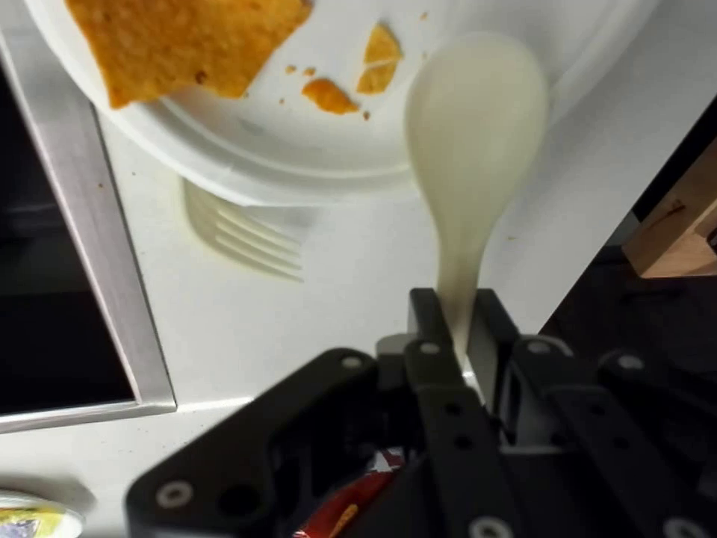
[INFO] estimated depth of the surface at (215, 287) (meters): 0.219
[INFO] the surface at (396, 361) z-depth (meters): 0.132
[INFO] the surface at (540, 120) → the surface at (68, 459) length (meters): 0.319
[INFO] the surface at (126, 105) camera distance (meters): 0.127
